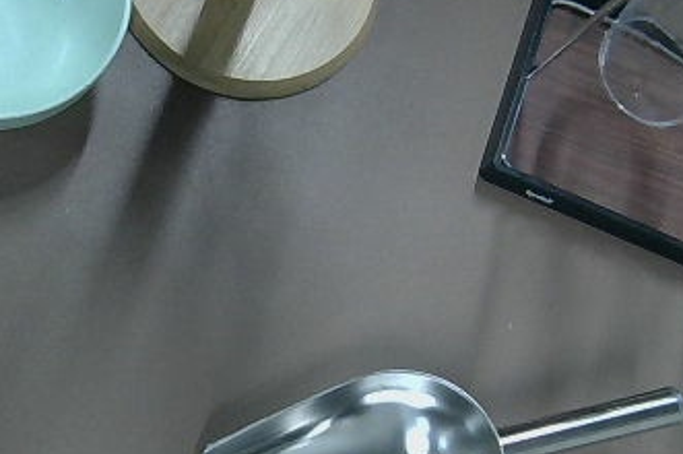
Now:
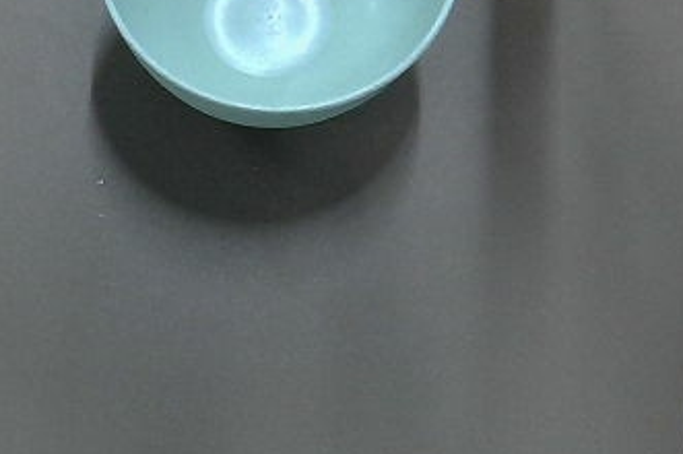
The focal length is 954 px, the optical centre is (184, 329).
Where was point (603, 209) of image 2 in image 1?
[194, 267]
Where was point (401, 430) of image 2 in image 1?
out of view
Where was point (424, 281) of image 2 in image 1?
[39, 280]
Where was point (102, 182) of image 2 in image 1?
out of view
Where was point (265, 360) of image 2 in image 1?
out of view
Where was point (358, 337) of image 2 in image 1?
out of view
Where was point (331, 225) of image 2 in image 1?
out of view
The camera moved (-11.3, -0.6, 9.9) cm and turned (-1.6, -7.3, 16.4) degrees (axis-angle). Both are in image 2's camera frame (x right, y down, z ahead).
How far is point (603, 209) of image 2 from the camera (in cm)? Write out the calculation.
In image 1: (194, 267)
Lens distortion: small
Corrected for the turn = (194, 267) rotated by (1.6, 7.3, -16.4) degrees = (293, 222)
Disparity in x = 293 - 603 = -310 px
Pixels from centre = 293 - 184 = 109 px
Depth = (focal length * move right - pixels from centre * move ahead) / disparity = (954 * (-11.3) - 109 * 9.9) / (-310) = (-10780.2 - 1079.1) / (-310) = -11859.3 / (-310) = 38.3 cm
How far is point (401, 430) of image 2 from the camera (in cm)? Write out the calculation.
In image 1: out of view, so can't triangulate
Depth by eye ≈ 36.8 cm
